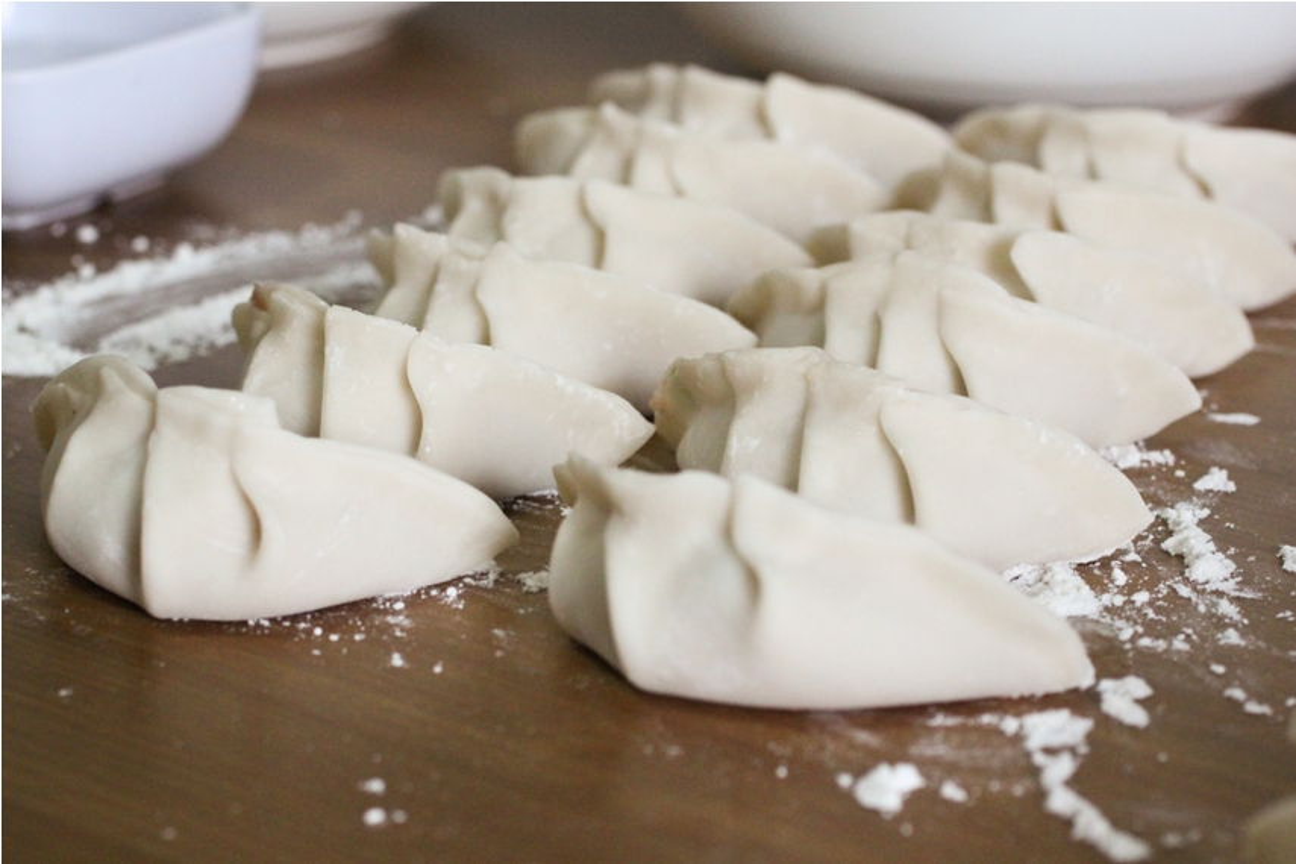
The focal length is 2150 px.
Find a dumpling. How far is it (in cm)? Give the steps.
Pixel: (785, 601)
Endpoints: (554, 550), (1090, 664)
Size in the image = √((1090 - 554)² + (664 - 550)²) = 548 px
Actual size ≈ 7.8 cm
Depth = focal length · actual size / size in the image = 2150 · 7.8 / 548 = 30.6 cm
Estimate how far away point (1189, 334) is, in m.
0.409
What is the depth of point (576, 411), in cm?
36.4
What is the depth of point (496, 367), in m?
0.358
